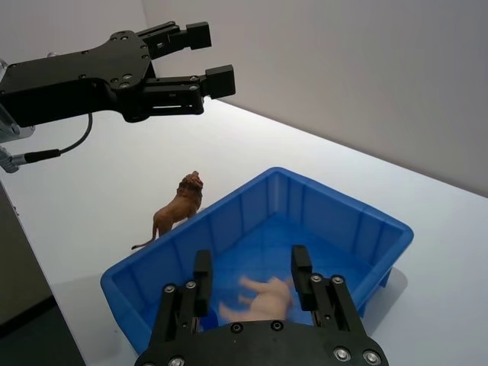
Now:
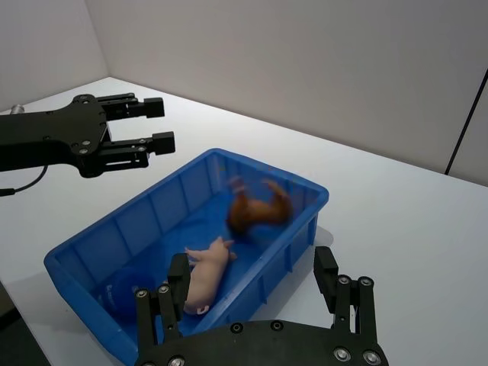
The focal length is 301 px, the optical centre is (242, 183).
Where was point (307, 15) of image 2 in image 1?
[387, 28]
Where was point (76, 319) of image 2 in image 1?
[125, 343]
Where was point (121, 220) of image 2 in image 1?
[179, 240]
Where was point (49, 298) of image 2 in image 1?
[98, 314]
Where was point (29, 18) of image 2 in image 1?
[92, 20]
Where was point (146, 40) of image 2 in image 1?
hidden
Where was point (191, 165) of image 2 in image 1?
[252, 184]
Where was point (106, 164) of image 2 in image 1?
moved
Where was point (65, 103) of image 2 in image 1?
hidden
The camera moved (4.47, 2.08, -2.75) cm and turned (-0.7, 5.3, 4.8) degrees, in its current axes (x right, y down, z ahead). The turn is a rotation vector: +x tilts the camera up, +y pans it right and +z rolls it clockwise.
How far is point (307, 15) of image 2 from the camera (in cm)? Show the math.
Match in image 1: (387, 28)
Lens distortion: small
With the camera's turn undone = (387, 28) rotated by (0.7, -5.3, -4.8) degrees = (342, 19)
Shift in x = 342 - 307 = 35 px
Pixels from centre = 342 - 242 = 100 px
Depth = (focal length * move right - pixels from centre * move ahead) / shift = (301 * 4.47 - 100 * (-2.75)) / 35 = (1345.47 - (-275)) / 35 = 1620.47 / 35 = 46.3 cm
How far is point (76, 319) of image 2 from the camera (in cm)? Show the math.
Match in image 1: (125, 343)
Lens distortion: small
With the camera's turn undone = (125, 343) rotated by (0.7, -5.3, -4.8) degrees = (107, 355)
Shift in y = 355 - 319 = 36 px
Pixels from centre = 355 - 183 = 172 px
Depth = (focal length * move down - pixels from centre * move ahead) / shift = (301 * 2.08 - 172 * (-2.75)) / 36 = (626.08 - (-473)) / 36 = 1099.08 / 36 = 30.5 cm
